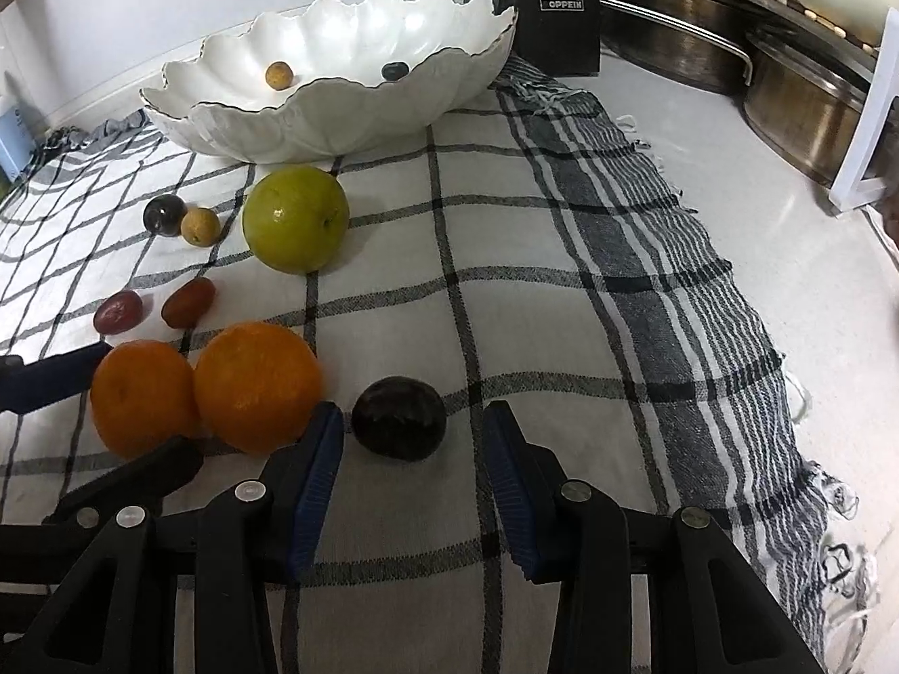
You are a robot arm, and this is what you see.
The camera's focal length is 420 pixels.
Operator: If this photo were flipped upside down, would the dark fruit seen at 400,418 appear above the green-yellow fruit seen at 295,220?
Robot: yes
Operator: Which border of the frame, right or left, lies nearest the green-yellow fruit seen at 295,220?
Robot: left
